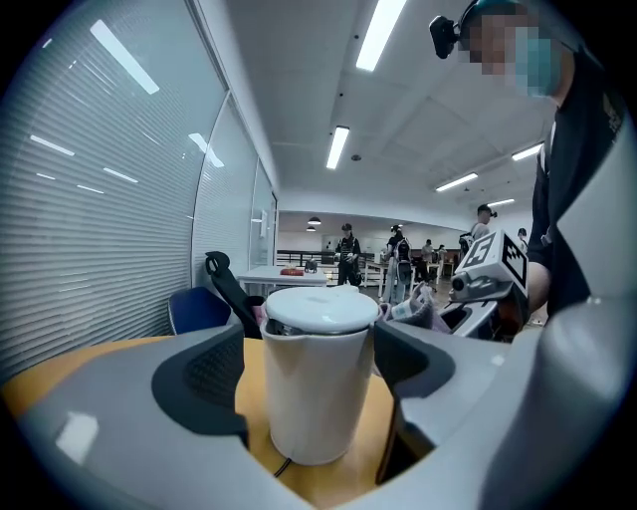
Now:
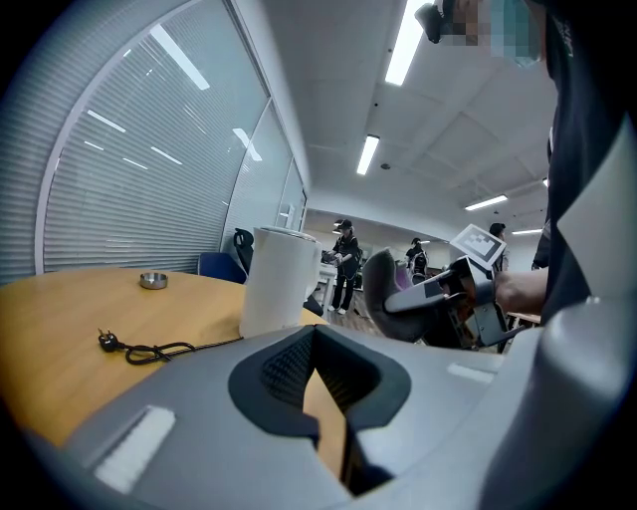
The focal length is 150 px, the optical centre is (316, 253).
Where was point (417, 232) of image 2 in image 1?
[392, 219]
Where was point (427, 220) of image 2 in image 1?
[400, 206]
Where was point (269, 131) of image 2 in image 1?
[229, 131]
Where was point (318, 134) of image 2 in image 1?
[282, 131]
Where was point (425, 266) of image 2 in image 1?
[408, 252]
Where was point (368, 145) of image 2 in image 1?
[338, 138]
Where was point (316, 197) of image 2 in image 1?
[286, 198]
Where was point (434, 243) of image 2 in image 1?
[407, 226]
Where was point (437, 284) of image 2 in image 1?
moved
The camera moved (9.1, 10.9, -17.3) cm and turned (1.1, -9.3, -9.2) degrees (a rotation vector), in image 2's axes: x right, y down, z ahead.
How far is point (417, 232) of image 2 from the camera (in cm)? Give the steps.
Match in image 1: (392, 219)
Lens distortion: too large to triangulate
Depth ≈ 429.2 cm
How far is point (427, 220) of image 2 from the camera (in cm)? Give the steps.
Match in image 1: (400, 206)
Lens distortion: too large to triangulate
Depth ≈ 416.2 cm
